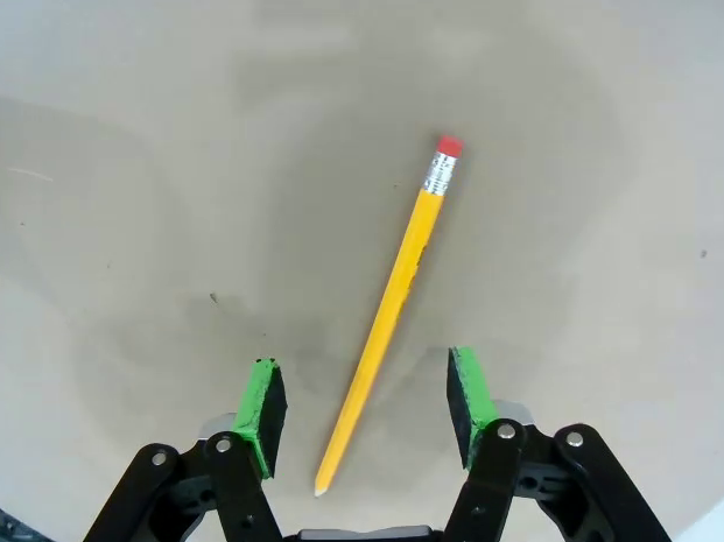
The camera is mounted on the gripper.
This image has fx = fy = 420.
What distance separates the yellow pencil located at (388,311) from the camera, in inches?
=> Depth: 5.6in.
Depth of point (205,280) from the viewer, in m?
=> Its depth is about 0.141m.
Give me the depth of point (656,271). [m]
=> 0.139m or so.
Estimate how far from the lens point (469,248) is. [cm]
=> I'd say 13.5cm.
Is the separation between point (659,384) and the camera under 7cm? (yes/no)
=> no
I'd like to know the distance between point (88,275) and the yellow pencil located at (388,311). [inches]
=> ~4.5in
